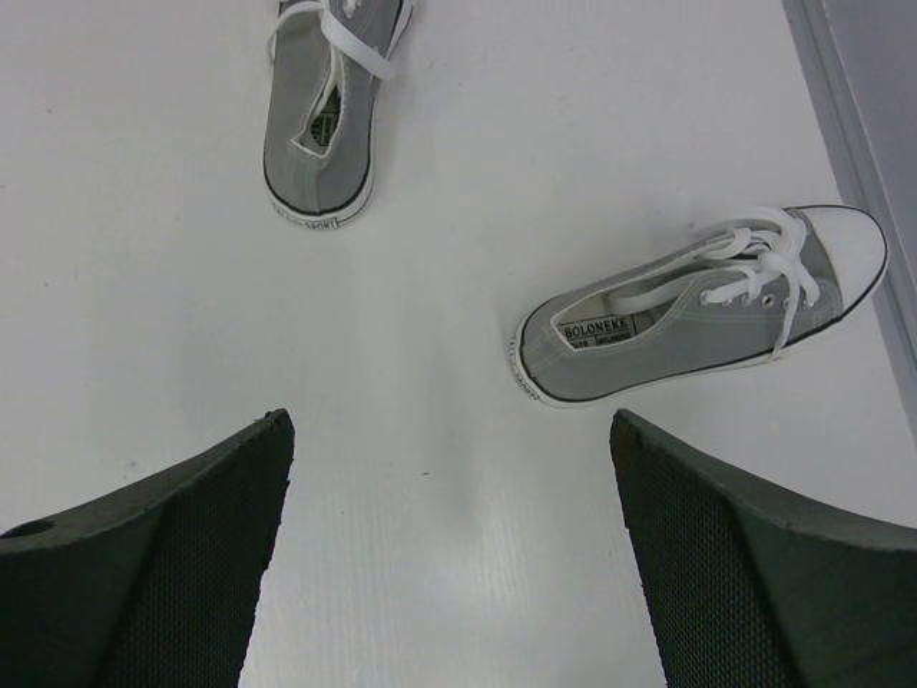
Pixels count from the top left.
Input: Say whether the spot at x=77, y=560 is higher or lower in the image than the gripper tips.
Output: lower
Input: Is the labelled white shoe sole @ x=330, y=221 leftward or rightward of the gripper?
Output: left
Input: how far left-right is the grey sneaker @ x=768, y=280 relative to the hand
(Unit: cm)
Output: 17.3 centimetres right
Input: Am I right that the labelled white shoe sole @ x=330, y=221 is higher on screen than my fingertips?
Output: yes
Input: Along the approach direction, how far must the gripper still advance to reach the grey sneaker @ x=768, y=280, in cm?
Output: 14.0 centimetres
